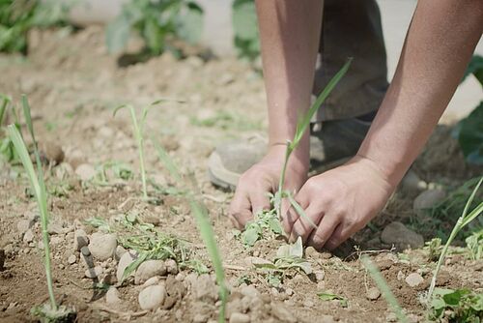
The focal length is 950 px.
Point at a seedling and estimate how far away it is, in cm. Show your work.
Position in the image: (298, 139)
Opposite edges: (278, 217), (350, 58)
Size in pixels = √((350 − 278)² + (217 − 58)²) = 175 px
Real size ≈ 19.0 cm
Depth = focal length × real size / size in pixels = 950 × 19.0 / 175 = 103.1 cm
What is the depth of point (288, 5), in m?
1.18
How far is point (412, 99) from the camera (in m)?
1.07
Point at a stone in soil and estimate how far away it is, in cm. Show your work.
Position in the image: (401, 236)
Opposite edges: (383, 231), (423, 243)
Size in pixels = √((423 − 383)² + (243 − 231)²) = 42 px
Real size ≈ 5.3 cm
Depth = focal length × real size / size in pixels = 950 × 5.3 / 42 = 119.9 cm
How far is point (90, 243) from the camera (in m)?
1.10
